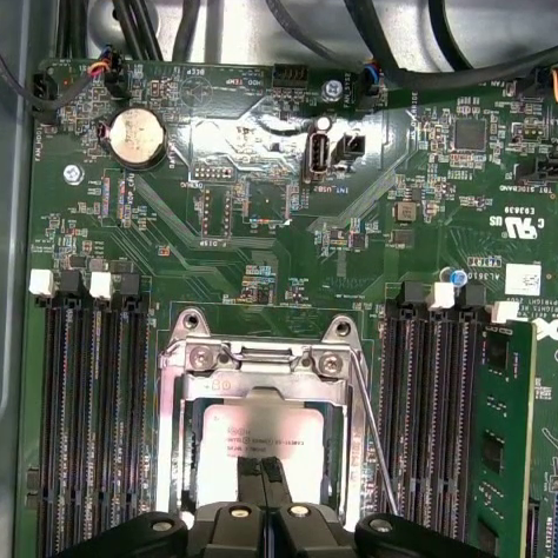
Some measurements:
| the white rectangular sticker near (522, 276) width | 1.3 centimeters. |
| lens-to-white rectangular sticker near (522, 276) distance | 17.1 centimeters. |
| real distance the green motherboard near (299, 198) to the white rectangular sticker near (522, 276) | 8.7 centimeters. |
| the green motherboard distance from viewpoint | 17.2 centimeters. |
